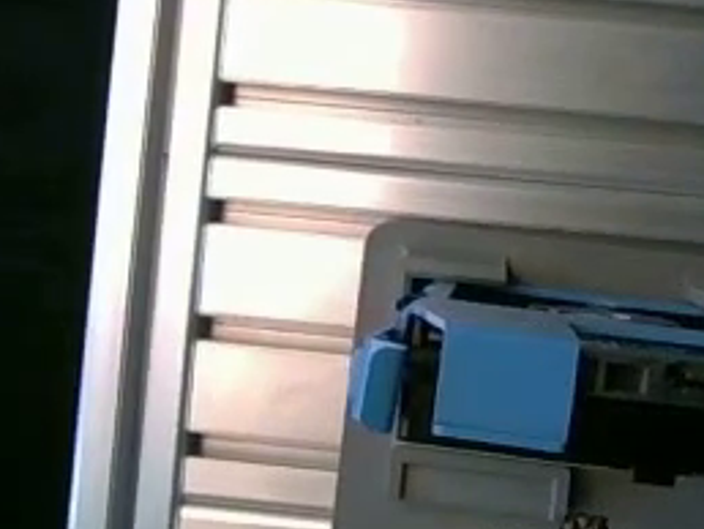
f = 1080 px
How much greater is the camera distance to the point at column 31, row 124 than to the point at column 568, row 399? 40 inches
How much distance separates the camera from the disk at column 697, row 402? 8 inches
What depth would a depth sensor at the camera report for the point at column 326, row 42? 14 inches
